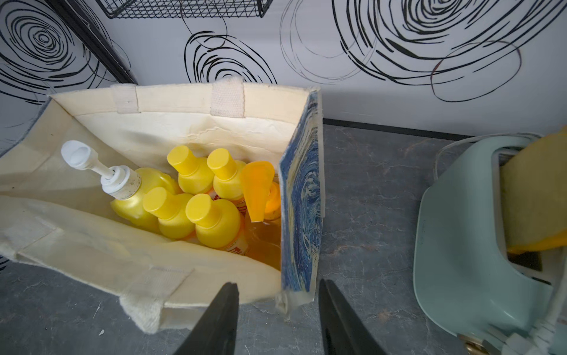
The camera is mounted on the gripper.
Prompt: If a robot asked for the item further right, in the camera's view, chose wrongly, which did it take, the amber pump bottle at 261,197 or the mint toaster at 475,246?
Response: The amber pump bottle.

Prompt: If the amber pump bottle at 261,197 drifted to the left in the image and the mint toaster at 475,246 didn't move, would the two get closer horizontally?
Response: No.

